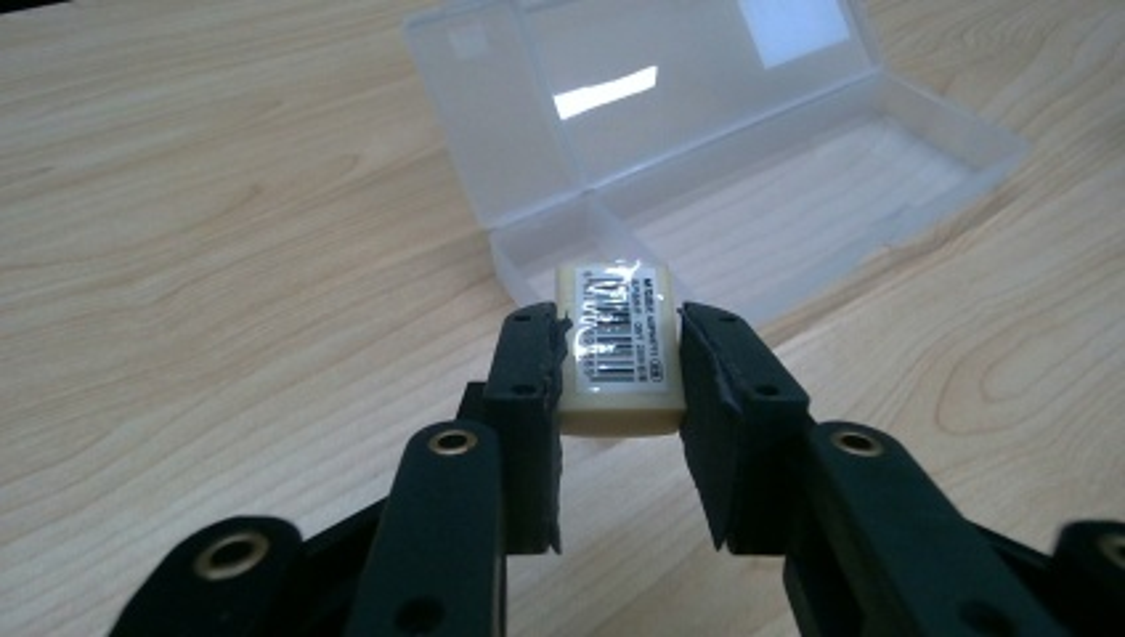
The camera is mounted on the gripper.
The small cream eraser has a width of 0.019 m.
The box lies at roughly 0.235 m from the camera.
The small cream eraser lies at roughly 0.095 m from the camera.
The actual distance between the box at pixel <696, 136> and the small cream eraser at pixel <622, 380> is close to 0.170 m.
